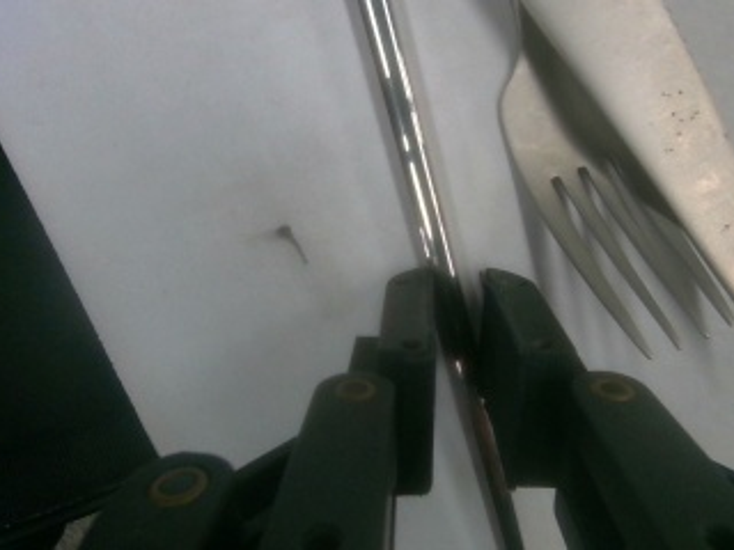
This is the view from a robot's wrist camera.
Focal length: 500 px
depth reading for pixel [143, 53] = 103 millimeters
camera-to-pixel [102, 354] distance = 114 millimeters
3D distance between pixel [670, 198] and pixel [90, 452] = 135 millimeters
pixel [267, 287] camera depth = 110 millimeters
real distance pixel [267, 287] to pixel [212, 287] = 12 millimeters
distance camera to pixel [90, 452] = 118 millimeters
range to pixel [212, 287] = 110 millimeters
